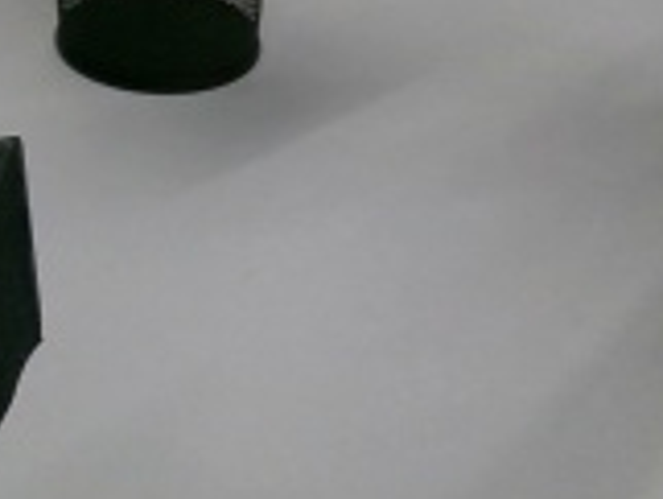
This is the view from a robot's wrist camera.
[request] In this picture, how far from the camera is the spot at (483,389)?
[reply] Approximately 0.246 metres
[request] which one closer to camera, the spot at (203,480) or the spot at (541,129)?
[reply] The spot at (203,480)
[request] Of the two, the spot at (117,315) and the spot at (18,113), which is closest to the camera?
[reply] The spot at (117,315)
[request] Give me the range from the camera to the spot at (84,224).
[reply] Approximately 0.277 metres
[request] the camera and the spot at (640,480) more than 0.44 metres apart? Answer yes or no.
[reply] No
